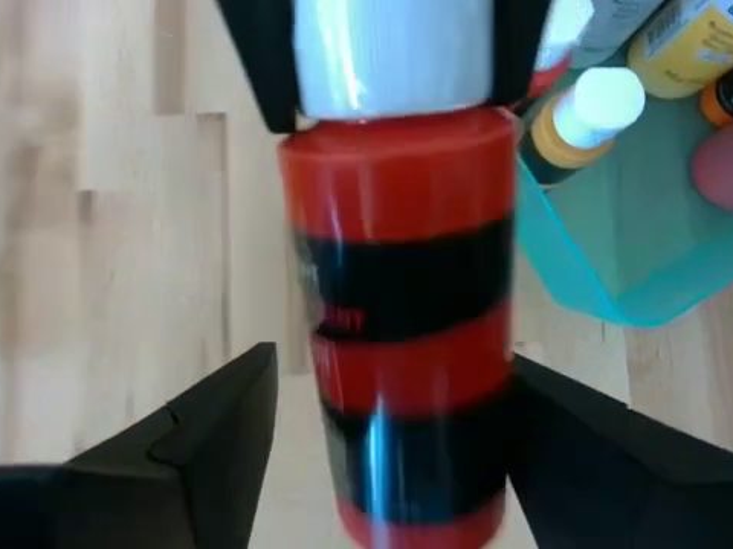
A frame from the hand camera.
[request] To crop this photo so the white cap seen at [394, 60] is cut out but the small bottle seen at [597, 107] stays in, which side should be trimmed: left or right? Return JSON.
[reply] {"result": "left"}
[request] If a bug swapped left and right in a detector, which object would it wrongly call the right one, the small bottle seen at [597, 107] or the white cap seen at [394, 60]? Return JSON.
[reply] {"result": "the white cap"}
